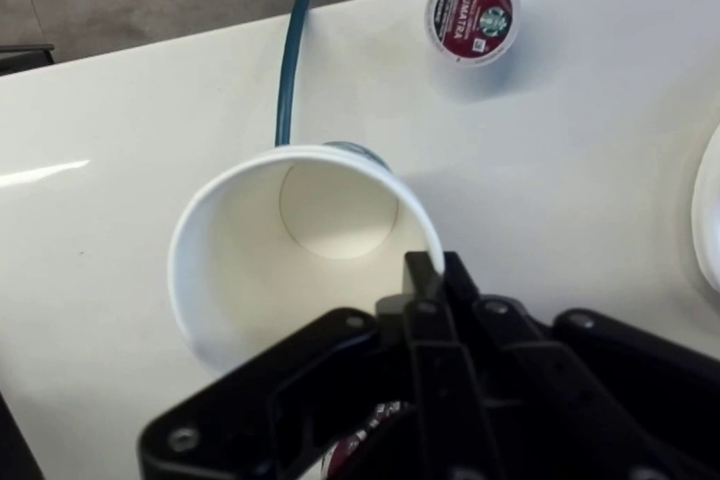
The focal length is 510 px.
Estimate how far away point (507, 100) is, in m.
0.324
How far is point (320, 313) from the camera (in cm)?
21.7
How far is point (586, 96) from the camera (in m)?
0.320
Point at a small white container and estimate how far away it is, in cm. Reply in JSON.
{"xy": [471, 17], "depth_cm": 26.9}
